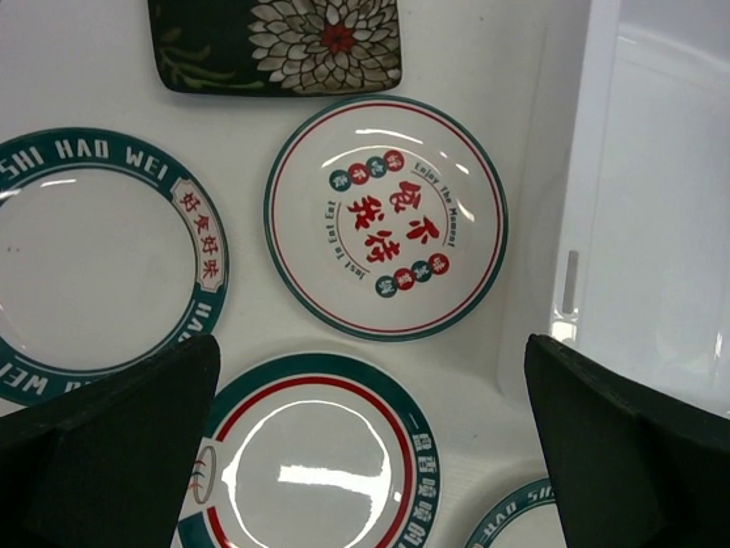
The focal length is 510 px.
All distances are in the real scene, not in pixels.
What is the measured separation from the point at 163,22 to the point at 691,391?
21.59 inches

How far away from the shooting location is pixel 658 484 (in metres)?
0.074

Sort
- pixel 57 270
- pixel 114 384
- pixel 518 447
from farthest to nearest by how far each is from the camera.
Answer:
1. pixel 518 447
2. pixel 57 270
3. pixel 114 384

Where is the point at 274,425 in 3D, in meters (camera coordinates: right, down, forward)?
(-0.068, 0.114, 0.387)

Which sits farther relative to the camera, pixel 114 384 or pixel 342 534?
pixel 342 534

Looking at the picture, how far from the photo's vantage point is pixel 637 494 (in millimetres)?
80

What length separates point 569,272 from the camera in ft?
0.965

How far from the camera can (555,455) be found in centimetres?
12.1

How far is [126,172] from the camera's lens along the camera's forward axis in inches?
15.25

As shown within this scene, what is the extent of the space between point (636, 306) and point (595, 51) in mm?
242

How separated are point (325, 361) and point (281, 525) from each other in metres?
0.126

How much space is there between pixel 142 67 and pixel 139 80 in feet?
0.035

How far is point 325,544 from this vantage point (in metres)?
0.382

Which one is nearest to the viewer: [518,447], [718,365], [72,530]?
[72,530]

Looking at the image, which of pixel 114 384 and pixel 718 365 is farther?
pixel 718 365

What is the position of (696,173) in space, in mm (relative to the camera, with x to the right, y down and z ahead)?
(324, -98, 483)

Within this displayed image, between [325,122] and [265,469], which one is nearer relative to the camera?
[265,469]

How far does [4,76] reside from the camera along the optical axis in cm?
38.8

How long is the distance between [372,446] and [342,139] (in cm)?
24.7

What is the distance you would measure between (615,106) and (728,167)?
13.6 cm

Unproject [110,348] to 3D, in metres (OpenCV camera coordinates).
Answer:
(-0.182, 0.053, 0.373)

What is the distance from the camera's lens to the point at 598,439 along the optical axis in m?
0.096

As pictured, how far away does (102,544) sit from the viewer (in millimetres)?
92
